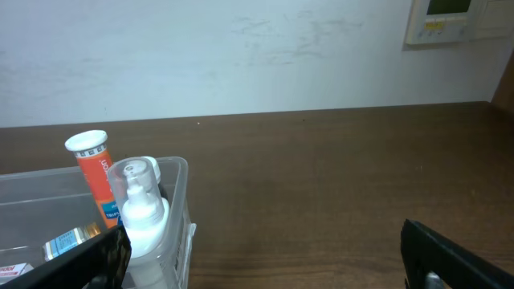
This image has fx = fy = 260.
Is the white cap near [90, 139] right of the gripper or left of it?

Left

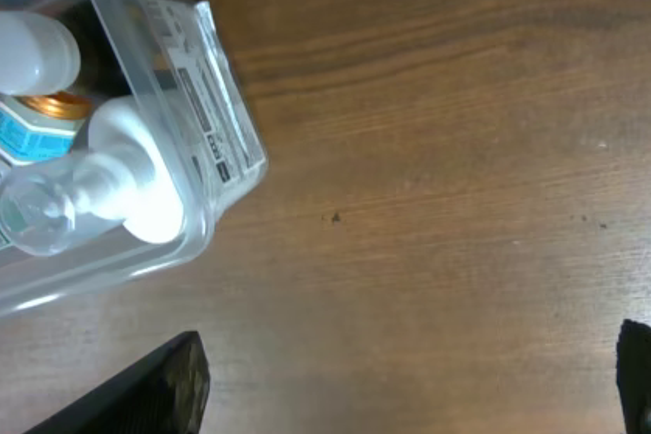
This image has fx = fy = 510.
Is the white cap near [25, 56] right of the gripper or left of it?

Left

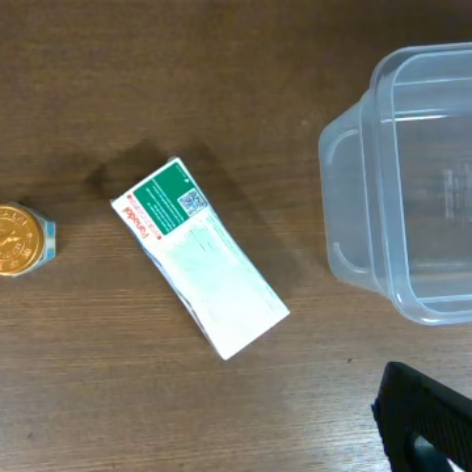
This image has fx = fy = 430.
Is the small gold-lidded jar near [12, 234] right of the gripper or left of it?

Left

